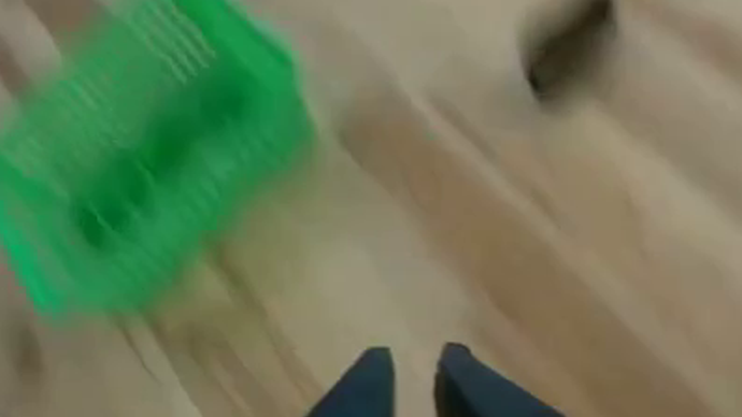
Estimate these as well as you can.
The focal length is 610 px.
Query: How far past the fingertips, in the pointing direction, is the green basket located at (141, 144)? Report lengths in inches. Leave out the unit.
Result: 9.4
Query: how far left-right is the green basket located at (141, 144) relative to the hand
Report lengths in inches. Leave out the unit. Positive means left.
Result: 5.2
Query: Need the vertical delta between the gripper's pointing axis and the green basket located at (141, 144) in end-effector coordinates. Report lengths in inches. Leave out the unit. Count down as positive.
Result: -0.1
